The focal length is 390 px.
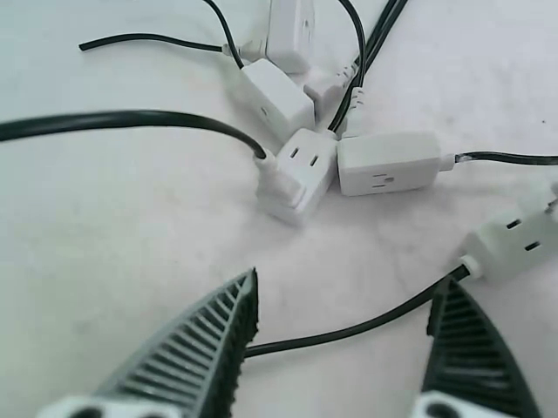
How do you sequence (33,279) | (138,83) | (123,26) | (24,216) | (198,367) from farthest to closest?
(123,26)
(138,83)
(24,216)
(33,279)
(198,367)

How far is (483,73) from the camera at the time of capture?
0.231 m

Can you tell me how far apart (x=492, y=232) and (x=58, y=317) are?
225 millimetres

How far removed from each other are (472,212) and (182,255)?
6.04 inches

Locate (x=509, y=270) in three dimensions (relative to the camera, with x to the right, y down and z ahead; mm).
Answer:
(101, 27, 173)

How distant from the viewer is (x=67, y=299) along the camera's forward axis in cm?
22.1

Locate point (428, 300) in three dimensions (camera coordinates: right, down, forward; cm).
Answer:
(6.9, 4.3, 18.4)

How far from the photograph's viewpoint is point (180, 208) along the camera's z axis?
232 mm

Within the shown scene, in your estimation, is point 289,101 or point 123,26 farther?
point 123,26

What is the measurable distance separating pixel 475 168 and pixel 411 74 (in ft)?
0.239

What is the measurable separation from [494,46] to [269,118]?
0.469ft

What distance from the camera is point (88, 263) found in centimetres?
22.8

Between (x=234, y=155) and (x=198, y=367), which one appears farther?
(x=234, y=155)

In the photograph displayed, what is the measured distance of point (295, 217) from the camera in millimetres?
202

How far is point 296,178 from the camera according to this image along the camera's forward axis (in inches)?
7.89

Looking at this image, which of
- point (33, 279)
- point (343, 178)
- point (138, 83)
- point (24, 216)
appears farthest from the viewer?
point (138, 83)

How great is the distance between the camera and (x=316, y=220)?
0.696 ft

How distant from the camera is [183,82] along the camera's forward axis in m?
0.276

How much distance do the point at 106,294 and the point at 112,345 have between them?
0.028 metres

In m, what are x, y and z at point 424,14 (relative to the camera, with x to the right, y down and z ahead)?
(0.095, -0.128, 0.259)

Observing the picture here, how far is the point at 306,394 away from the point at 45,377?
0.136m

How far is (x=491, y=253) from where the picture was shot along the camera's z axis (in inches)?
6.83

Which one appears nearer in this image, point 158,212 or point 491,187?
point 491,187
